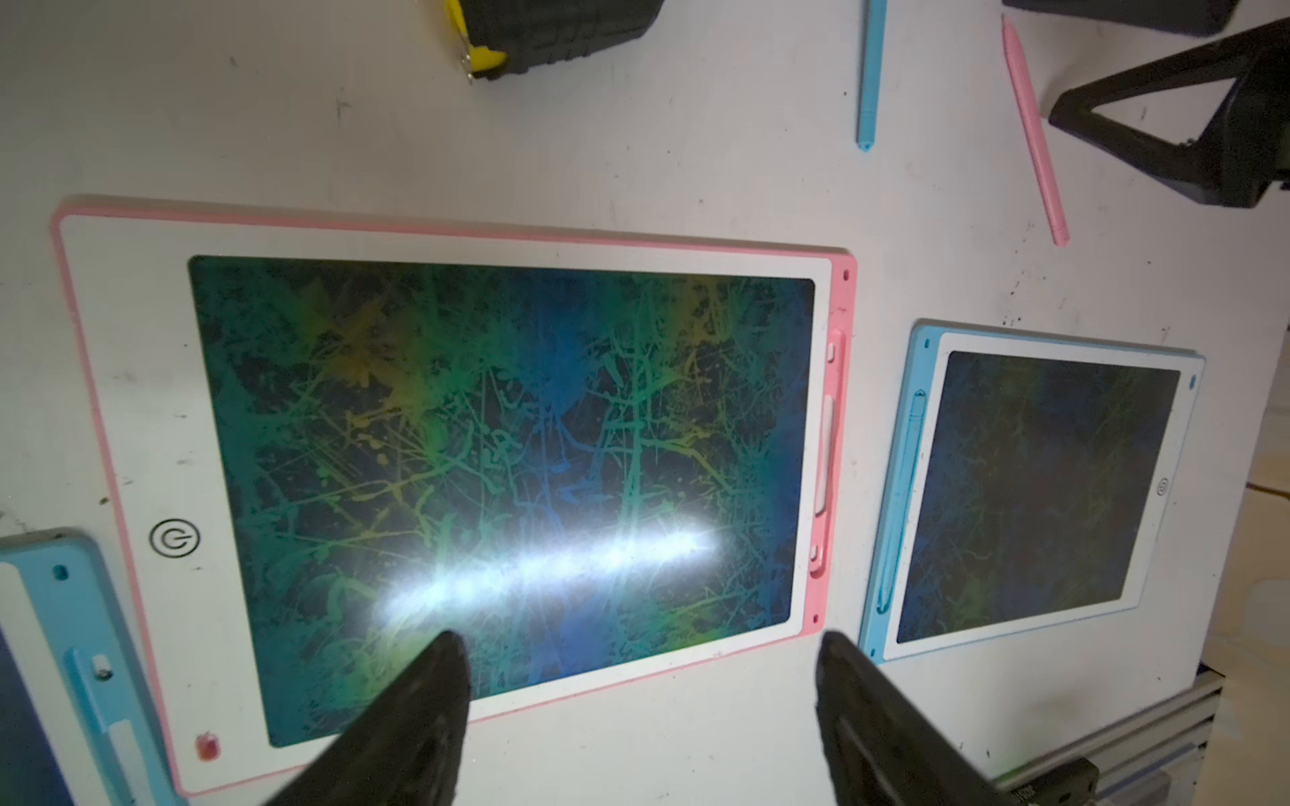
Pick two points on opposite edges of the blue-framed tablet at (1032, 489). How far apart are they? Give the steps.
Real size ≈ 19.1 cm
Edges: (1008, 634), (1059, 338)
Size in pixels = √((1059 − 1008)² + (634 − 338)²) = 300 px
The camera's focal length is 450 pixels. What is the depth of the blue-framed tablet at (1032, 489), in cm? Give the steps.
Depth = focal length × real size ÷ size in pixels = 450 × 19.1 ÷ 300 = 28.6 cm
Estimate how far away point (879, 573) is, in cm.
26.0
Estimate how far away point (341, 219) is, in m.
0.150
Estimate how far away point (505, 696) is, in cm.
19.8
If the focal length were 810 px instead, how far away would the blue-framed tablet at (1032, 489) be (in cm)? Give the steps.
Depth = focal length × real size ÷ size in pixels = 810 × 19.1 ÷ 300 = 51.6 cm
